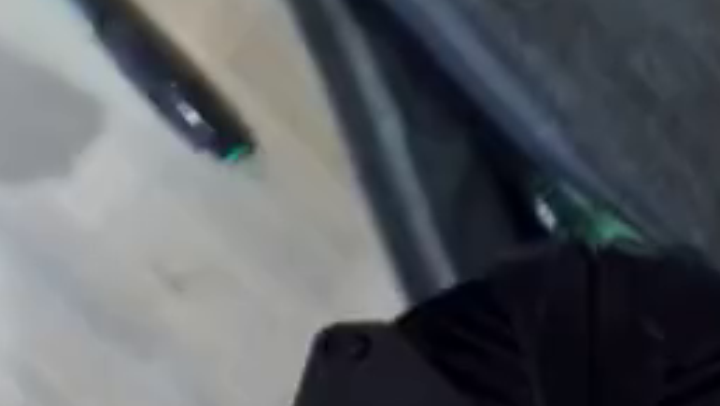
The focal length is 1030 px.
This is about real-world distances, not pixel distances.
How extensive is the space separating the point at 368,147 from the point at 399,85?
0.047 feet

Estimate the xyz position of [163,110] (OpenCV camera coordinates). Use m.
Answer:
(-0.056, -0.027, 0.322)

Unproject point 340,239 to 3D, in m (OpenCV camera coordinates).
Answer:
(-0.005, 0.011, 0.321)

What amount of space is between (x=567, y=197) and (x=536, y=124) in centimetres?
1.6

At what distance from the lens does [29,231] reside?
0.37 metres

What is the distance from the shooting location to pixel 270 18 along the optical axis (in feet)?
1.00

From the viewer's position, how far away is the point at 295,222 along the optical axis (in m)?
0.33

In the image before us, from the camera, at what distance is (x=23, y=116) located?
1.169ft

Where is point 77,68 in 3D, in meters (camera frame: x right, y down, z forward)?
(-0.084, -0.041, 0.340)

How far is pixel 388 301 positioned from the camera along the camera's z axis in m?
0.32

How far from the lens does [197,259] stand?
0.35m

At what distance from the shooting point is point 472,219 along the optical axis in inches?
8.18

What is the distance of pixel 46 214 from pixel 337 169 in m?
0.11

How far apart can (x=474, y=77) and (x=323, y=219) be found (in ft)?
0.43

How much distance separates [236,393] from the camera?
1.189 feet

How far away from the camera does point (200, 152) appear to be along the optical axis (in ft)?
1.06

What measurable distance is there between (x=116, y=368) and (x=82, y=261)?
4.0cm
